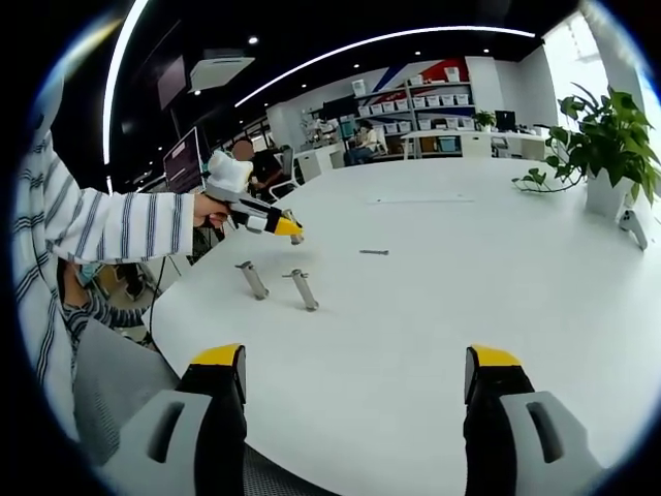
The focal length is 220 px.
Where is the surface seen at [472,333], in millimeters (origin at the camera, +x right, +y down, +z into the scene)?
(136, 86, 193)

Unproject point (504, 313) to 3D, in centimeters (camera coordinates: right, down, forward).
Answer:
(18.5, 7.1, 19.5)

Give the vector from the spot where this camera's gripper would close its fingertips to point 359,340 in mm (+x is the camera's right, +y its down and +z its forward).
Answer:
(13, 37, 104)

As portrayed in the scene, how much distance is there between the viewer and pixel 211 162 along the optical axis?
0.275 m

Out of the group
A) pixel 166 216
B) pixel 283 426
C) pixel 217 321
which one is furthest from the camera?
pixel 217 321

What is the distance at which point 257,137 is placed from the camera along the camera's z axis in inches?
213.74

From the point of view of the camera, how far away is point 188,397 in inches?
2.81

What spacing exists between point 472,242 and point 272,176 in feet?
7.351

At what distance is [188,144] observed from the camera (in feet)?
1.940

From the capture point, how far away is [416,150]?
4.586m

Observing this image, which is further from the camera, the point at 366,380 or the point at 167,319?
the point at 167,319

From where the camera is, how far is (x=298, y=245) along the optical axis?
470 mm

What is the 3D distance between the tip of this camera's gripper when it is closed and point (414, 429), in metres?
0.101

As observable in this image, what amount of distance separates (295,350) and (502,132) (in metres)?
3.717

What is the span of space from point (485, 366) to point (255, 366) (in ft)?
0.786

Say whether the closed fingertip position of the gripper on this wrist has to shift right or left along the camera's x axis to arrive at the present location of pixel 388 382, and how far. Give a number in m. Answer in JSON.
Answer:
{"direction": "right", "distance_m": 0.038}

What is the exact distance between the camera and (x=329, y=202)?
67.7 cm

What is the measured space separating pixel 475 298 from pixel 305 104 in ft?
22.228

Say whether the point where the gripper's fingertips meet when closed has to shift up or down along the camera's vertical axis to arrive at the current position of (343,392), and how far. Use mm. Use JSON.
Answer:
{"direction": "down", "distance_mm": 72}

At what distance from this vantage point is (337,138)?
13.927 feet

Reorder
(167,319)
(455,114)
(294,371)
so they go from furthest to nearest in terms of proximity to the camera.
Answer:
(455,114) → (167,319) → (294,371)

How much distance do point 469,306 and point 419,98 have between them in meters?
5.503

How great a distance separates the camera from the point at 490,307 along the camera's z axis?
8.31 inches

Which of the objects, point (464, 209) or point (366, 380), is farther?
point (464, 209)

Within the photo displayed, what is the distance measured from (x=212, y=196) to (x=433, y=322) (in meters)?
0.360

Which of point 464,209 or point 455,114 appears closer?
point 464,209

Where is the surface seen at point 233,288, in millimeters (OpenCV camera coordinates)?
(-215, 72, 383)
